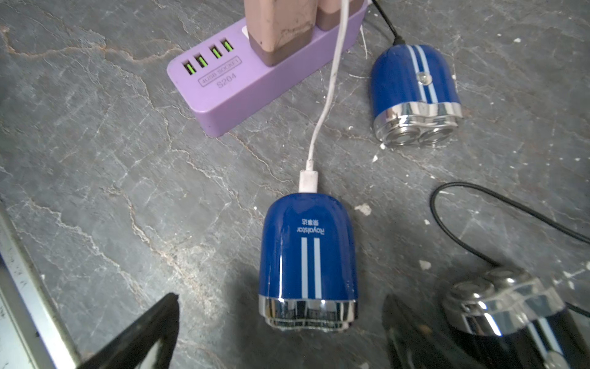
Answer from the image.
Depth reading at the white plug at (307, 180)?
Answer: 13.7 centimetres.
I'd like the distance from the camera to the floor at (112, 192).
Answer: 15.0 centimetres.
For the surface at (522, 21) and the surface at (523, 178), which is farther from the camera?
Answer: The surface at (522, 21).
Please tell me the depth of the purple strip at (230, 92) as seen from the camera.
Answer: 13.7 centimetres.
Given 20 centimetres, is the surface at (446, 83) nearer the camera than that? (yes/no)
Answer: Yes.
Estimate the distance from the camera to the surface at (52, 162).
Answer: 15.6 centimetres.
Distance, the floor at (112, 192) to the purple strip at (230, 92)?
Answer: 11.0 centimetres.
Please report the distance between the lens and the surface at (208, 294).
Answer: 13.4 centimetres.
